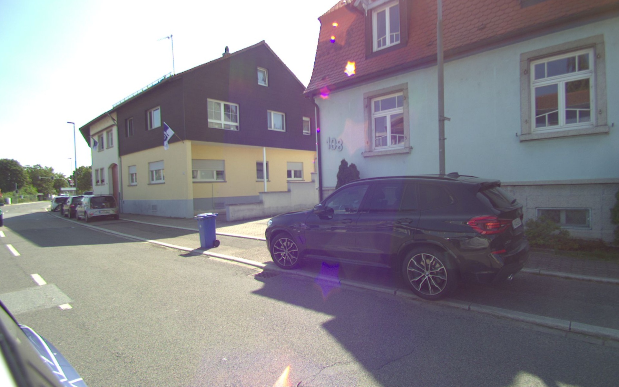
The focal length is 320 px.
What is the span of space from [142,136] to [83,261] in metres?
15.0

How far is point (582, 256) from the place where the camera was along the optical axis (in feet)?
19.3

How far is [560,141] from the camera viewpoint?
6837 millimetres

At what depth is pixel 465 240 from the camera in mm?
4010

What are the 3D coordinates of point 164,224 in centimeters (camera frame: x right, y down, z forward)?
(-675, 150, 1547)

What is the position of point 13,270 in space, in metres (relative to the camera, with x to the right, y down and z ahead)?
(-6.18, 1.60, 6.83)

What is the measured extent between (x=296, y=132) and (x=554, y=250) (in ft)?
59.9

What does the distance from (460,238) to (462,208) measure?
1.22 feet

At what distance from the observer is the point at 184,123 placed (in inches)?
677

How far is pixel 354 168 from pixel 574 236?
17.8ft

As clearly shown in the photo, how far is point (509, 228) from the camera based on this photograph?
392 cm

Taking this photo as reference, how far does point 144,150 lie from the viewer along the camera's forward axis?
20499mm

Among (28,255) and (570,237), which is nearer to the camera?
(570,237)

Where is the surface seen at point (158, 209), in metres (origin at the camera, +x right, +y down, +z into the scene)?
(-8.89, 1.00, 19.49)

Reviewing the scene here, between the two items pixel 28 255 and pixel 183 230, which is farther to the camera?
pixel 183 230

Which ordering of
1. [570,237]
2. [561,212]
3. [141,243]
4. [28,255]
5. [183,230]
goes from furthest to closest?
[183,230] > [141,243] > [28,255] > [561,212] > [570,237]

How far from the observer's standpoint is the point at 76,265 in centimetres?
728

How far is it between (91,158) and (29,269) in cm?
2610

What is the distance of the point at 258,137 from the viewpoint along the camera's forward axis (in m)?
20.5

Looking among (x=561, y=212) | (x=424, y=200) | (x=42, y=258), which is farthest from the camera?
(x=42, y=258)

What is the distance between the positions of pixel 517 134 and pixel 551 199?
5.07 feet

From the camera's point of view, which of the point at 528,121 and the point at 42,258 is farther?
the point at 42,258

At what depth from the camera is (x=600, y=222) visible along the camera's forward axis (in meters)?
6.47
